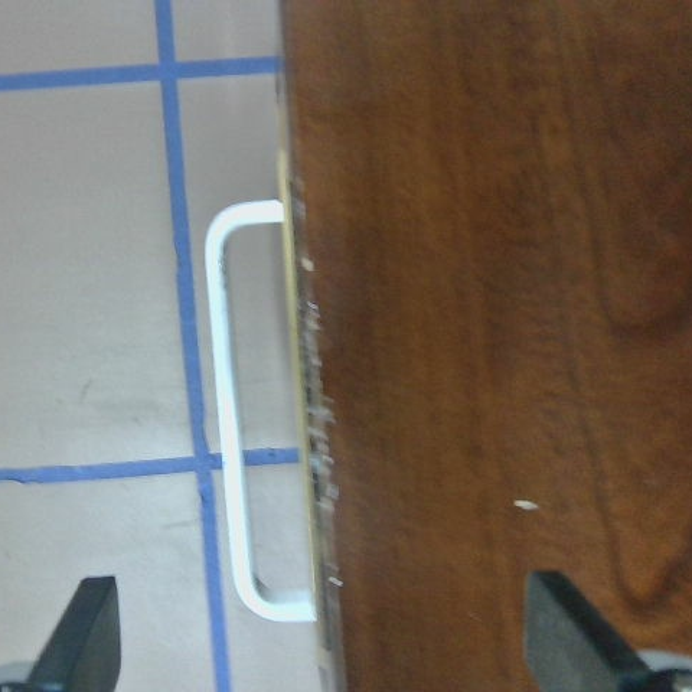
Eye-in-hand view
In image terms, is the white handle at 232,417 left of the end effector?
Yes.
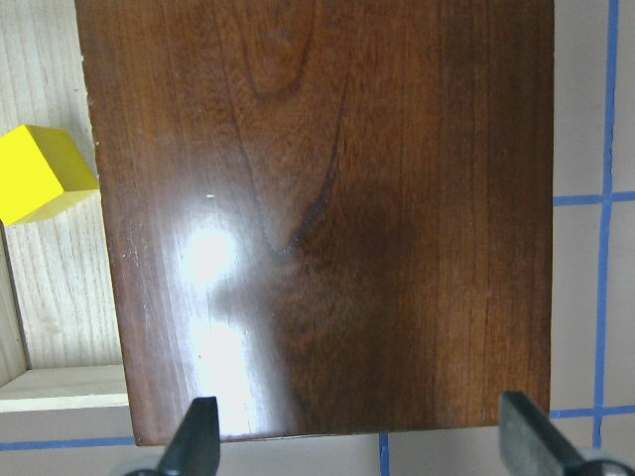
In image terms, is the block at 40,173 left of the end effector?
Yes.
